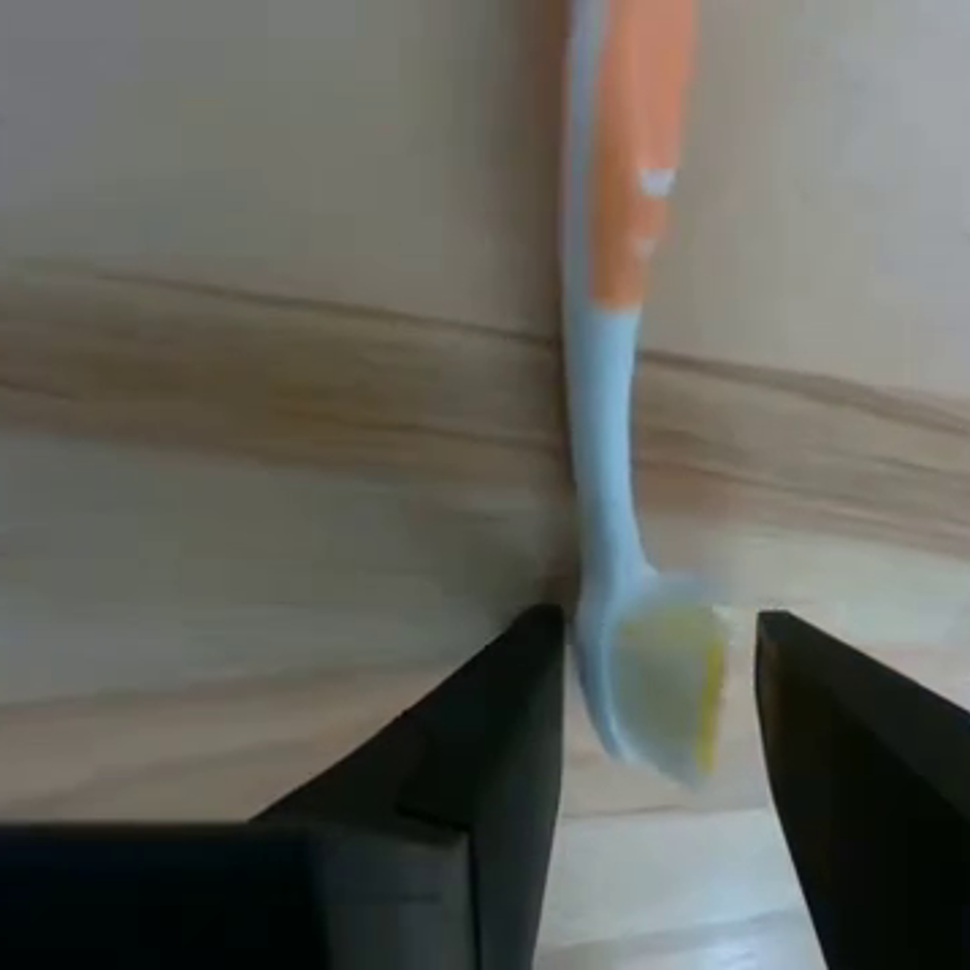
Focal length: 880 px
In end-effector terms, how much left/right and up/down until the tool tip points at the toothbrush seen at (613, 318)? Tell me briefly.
Jog 7 mm left and 43 mm up.
